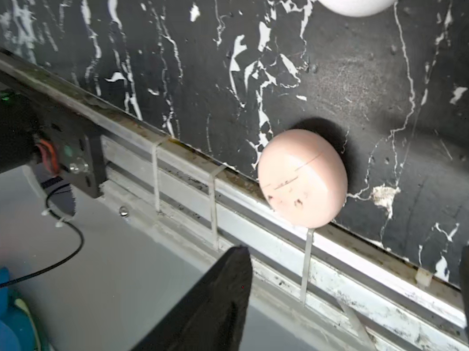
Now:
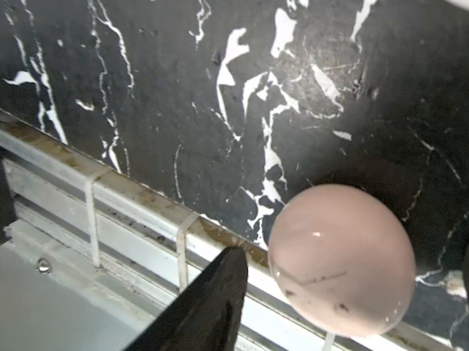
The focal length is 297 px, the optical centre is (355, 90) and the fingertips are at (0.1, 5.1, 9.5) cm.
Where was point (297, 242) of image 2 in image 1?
[271, 161]
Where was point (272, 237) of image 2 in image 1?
[259, 162]
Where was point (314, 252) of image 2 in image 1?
[281, 166]
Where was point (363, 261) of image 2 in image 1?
[308, 168]
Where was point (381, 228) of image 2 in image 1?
[320, 149]
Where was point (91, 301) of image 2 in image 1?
[154, 239]
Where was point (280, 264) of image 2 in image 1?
[263, 178]
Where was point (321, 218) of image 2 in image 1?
[284, 145]
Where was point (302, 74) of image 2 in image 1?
[276, 60]
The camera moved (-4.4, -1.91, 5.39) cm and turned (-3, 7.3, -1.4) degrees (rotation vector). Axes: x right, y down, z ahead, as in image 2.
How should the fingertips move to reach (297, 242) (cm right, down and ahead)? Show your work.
Match in image 1: (271, 161)
Lens distortion: small
Without the rotation = (271, 161) rotated by (3, -7.3, 1.4) degrees = (228, 145)
Disparity in y = 145 − 242 = -97 px
Pixels from centre = 145 − 90 = 55 px
Depth = (focal length × move down − pixels from centre × move ahead) / disparity = (297 × (-1.91) − 55 × 5.39) / (-97) = (-567.27 − 296.45) / (-97) = -863.72 / (-97) = 8.9 cm
Right of the camera ≈ -1.7 cm
Down from the camera ≈ 4.2 cm
From the fingertips = (right, down, depth) − fingertips = (-1.7, 4.2, 8.9) − (0.1, 5.1, 9.5) = (-1.8, -0.9, -0.6) cm
Between the fingers? maybe
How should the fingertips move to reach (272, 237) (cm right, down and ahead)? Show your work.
Match in image 1: (259, 162)
Lens distortion: small
Without the rotation = (259, 162) rotated by (3, -7.3, 1.4) degrees = (215, 146)
Disparity in y = 146 − 237 = -91 px
Pixels from centre = 146 − 90 = 56 px
Depth = (focal length × move down − pixels from centre × move ahead) / disparity = (297 × (-1.91) − 56 × 5.39) / (-91) = (-567.27 − 301.84) / (-91) = -869.11 / (-91) = 9.6 cm
Right of the camera ≈ -2.7 cm
Down from the camera ≈ 4.4 cm
From the fingertips = (right, down, depth) − fingertips = (-2.7, 4.4, 9.6) − (0.1, 5.1, 9.5) = (-2.8, -0.7, 0.1) cm
Between the fingers? maybe
